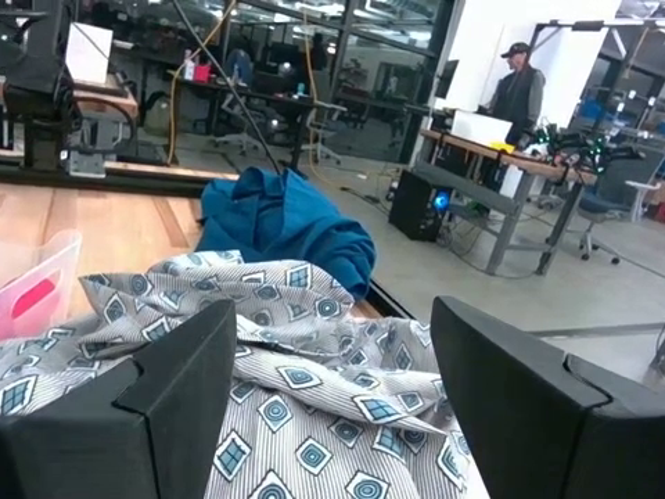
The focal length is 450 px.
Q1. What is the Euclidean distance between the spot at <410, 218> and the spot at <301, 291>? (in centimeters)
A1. About 309.7 centimeters.

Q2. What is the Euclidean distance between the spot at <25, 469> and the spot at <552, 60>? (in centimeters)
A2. About 466.2 centimeters.

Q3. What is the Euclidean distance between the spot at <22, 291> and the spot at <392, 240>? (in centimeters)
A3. About 303.8 centimeters.

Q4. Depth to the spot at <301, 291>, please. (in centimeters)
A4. I'd say 36.3 centimeters.

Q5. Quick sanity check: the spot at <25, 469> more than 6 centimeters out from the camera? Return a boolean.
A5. False

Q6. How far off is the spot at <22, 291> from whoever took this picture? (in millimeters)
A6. Roughly 294 millimeters from the viewpoint.

